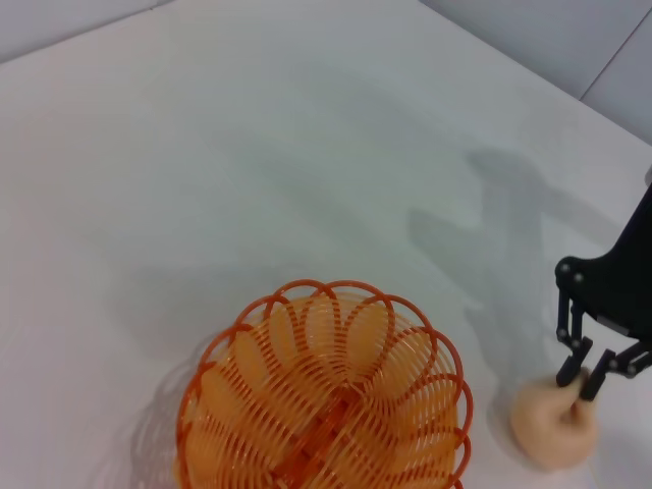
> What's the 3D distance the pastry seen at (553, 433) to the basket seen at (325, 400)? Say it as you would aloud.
Fourteen centimetres.
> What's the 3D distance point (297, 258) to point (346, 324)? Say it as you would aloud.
Eight centimetres.
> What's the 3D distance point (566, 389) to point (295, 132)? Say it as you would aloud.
Twenty-eight centimetres.
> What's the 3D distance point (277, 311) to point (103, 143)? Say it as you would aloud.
Nineteen centimetres.
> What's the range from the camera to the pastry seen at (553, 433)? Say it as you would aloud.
Thirty-seven centimetres.
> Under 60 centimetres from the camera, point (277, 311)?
Yes.
